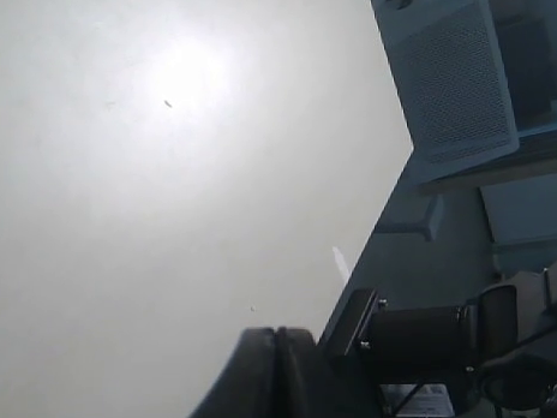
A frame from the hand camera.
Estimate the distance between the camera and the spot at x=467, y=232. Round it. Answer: 4.30 metres.
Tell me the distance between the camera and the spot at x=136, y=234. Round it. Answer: 0.34 metres.
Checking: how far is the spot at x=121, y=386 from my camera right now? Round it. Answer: 0.31 metres.
